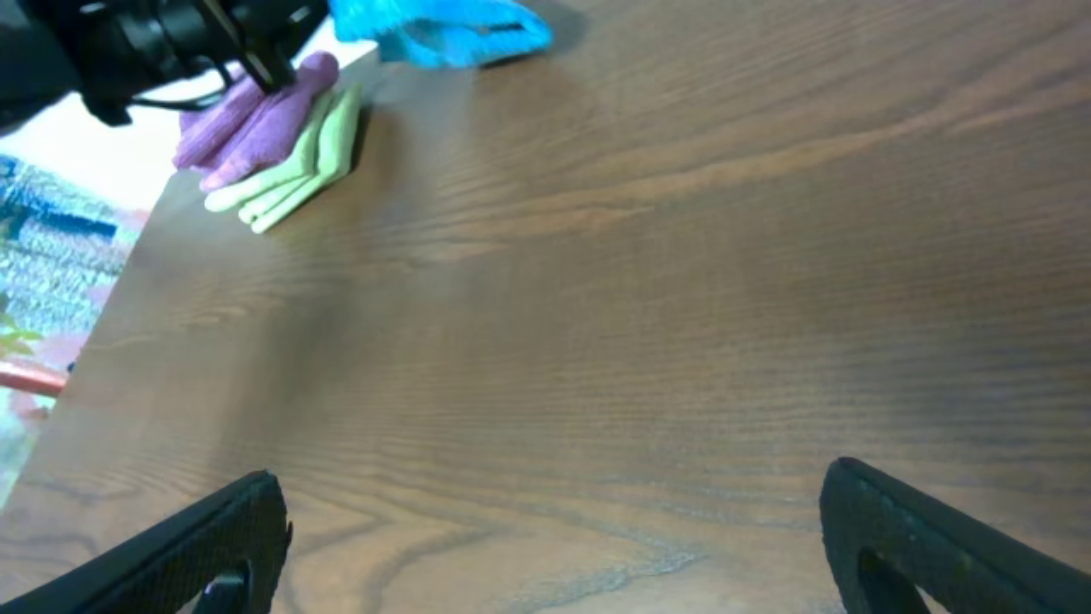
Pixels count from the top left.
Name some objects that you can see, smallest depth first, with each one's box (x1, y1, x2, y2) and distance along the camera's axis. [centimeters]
- light green towel: [205, 92, 332, 211]; 54.7 cm
- purple towel: [174, 51, 339, 191]; 55.4 cm
- light green towel: [251, 87, 361, 234]; 56.0 cm

